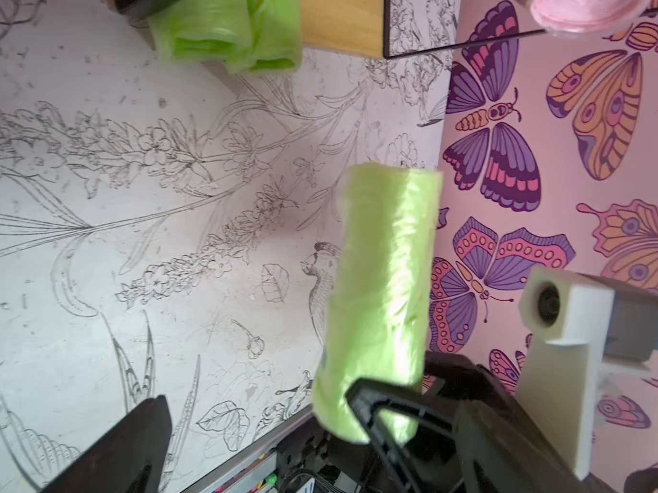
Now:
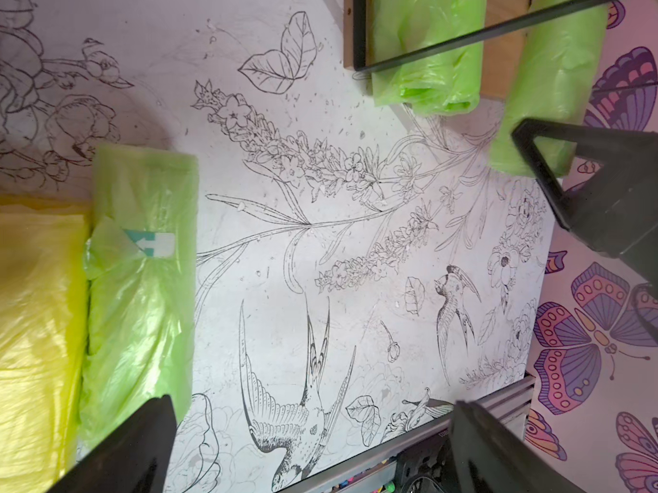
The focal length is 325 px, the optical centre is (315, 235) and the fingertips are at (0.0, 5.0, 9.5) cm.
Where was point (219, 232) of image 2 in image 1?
out of view
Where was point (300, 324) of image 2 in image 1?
[102, 351]
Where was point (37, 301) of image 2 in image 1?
out of view
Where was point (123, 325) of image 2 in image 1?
out of view
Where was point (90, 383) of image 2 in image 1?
out of view
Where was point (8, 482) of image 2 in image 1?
out of view
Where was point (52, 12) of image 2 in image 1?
out of view
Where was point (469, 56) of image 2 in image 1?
out of view
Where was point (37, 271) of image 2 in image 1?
out of view
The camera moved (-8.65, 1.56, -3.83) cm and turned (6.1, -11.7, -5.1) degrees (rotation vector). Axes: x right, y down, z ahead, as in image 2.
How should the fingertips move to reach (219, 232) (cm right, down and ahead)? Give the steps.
Match in image 1: out of view, so can't triangulate
Estimated depth ≈ 21.0 cm
Right of the camera = (x − centre x) × depth / focal length = (219 − 315) × 21.0 / 325 = -6.2 cm
Down from the camera = (y − centre y) × depth / focal length = (232 − 235) × 21.0 / 325 = -0.2 cm
Offset = (right, down, depth) − fingertips = (-6.2, -0.2, 21.0) − (0.0, 5.0, 9.5) = (-6.2, -5.2, 11.5) cm
If I closed now, would that point be between the fingertips? no
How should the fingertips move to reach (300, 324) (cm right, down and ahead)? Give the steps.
Match in image 1: (102, 351)
Lens distortion: small
Without the rotation = (102, 351) rotated by (-6.1, 11.7, 5.1) degrees = (171, 361)
Shift in x = 171 − 300 = -129 px
Pixels from centre = 171 − 315 = -144 px
Depth = (focal length × move right − pixels from centre × move ahead) / shift = (325 × (-8.65) − (-144) × (-3.83)) / (-129) = (-2811.25 − 551.52) / (-129) = -3362.77 / (-129) = 26.1 cm
Right of the camera ≈ -1.2 cm
Down from the camera ≈ 6.7 cm
Offset = (right, down, depth) − fingertips = (-1.2, 6.7, 26.1) − (0.0, 5.0, 9.5) = (-1.2, 1.7, 16.6) cm
If I closed now, would that point be between the fingertips? no
